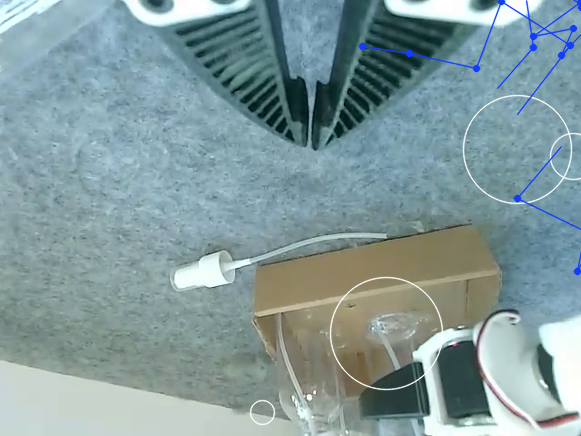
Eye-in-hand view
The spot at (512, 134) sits 228 mm from the camera.
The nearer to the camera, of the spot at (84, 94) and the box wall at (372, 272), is the spot at (84, 94).
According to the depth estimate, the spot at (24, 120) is 213 mm from the camera.
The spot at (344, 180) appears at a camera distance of 246 mm.
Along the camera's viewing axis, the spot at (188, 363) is 387 mm out.
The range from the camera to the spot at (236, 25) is 82 mm.
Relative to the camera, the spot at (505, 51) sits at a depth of 196 mm.
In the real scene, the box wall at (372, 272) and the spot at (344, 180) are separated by 62 mm, point to point.
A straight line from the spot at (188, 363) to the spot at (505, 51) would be 348 mm long.
